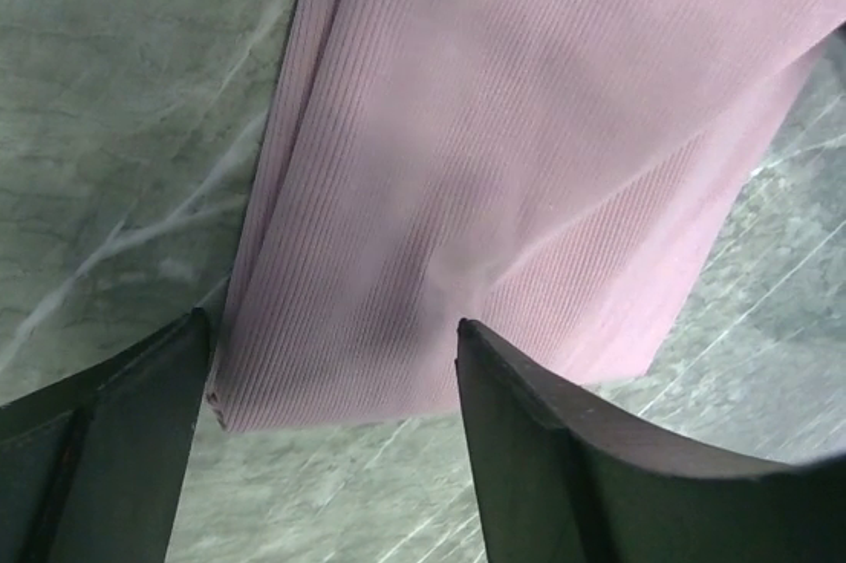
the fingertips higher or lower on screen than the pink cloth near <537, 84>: Lower.
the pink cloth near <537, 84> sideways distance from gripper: Right by 5.0 cm.
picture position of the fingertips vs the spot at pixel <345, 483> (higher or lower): Higher.
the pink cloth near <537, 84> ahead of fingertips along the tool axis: 4.4 cm.
